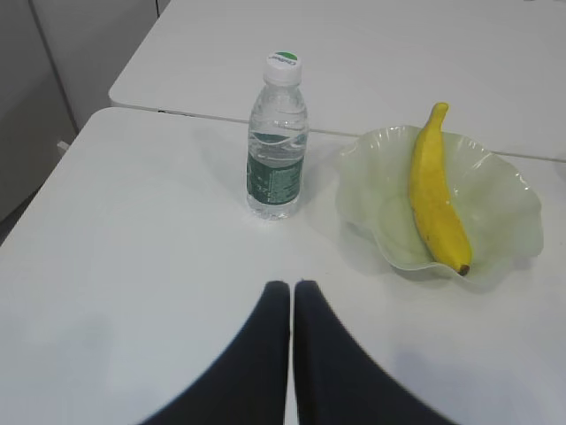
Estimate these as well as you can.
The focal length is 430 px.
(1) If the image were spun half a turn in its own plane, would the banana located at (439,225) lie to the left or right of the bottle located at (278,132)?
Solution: left
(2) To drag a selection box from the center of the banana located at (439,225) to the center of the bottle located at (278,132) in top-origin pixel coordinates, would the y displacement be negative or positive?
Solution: negative
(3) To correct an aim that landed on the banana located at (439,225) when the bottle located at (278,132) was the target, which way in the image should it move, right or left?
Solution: left
